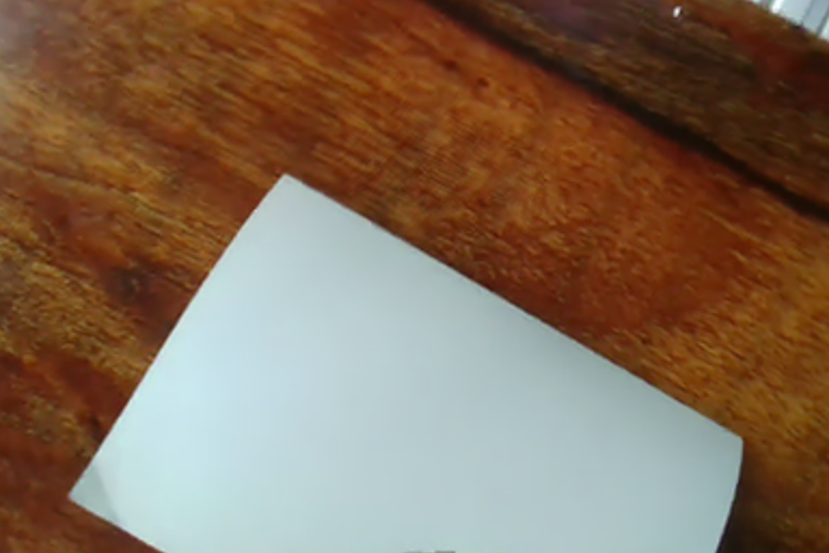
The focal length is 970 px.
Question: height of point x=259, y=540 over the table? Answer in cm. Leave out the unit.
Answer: 5.1

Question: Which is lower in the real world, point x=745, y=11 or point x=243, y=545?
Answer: point x=745, y=11

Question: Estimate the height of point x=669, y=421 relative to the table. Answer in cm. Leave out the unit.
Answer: 1.7

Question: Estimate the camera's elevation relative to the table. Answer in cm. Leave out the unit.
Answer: 39.0

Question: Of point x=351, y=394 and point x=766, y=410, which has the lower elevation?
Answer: point x=766, y=410

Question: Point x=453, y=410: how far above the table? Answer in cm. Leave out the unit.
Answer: 3.3

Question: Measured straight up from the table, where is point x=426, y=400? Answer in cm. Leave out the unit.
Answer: 3.3

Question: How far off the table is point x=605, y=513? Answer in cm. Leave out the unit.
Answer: 4.1

